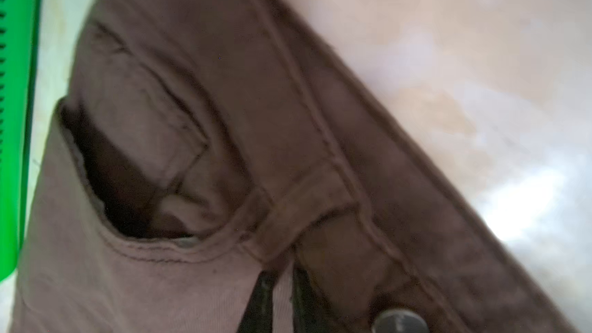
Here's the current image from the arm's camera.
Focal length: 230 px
Depth of the pale metal button at (402, 320) from the viewer? Roughly is fine. Answer in a sentence.
The distance between the lens and the pale metal button at (402, 320) is 0.08 m.
In image terms, is the pale metal button at (402, 320) left of the end effector? Write 1 for yes and 0 for no.
0
